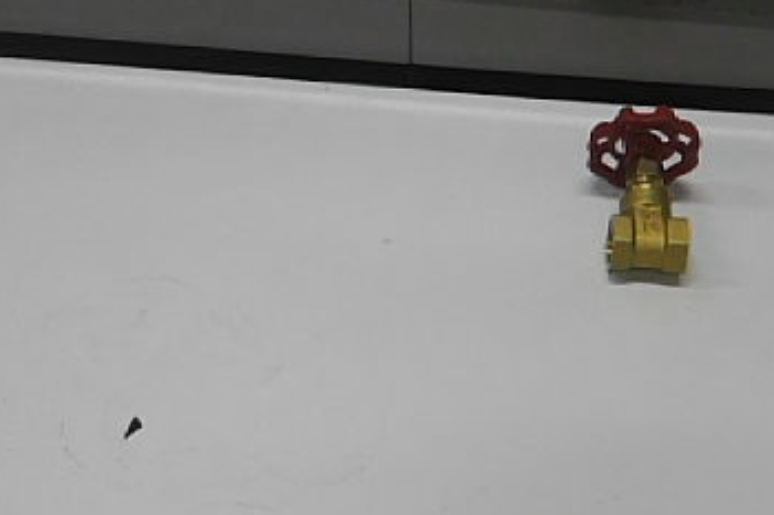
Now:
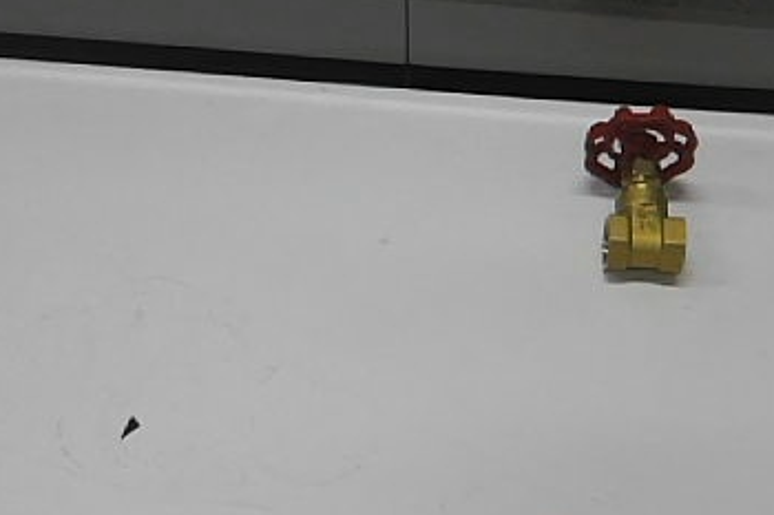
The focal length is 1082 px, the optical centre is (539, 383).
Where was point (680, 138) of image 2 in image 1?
[683, 138]
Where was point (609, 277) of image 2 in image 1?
[612, 277]
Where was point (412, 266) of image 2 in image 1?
[415, 266]
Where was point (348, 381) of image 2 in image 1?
[350, 381]
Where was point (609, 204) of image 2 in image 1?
[612, 204]
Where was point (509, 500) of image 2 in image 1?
[511, 501]
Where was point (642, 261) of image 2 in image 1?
[645, 262]
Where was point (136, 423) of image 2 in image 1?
[138, 423]
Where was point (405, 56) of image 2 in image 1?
[409, 56]
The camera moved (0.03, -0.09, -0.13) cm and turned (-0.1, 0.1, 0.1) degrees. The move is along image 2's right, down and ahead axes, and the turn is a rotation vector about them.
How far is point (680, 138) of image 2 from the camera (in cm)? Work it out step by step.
Match in image 1: (683, 138)
Lens distortion: small
Without the rotation = (683, 138) rotated by (0.1, -0.1, -0.1) degrees = (681, 136)
Disparity in y = 136 - 138 = -2 px, too small to triangulate
Depth ≈ 49.4 cm
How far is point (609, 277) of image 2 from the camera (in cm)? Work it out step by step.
Match in image 1: (612, 277)
Lens distortion: small
Without the rotation = (612, 277) rotated by (0.1, -0.1, -0.1) degrees = (610, 275)
Disparity in y = 275 - 277 = -2 px, too small to triangulate
Depth ≈ 47.6 cm
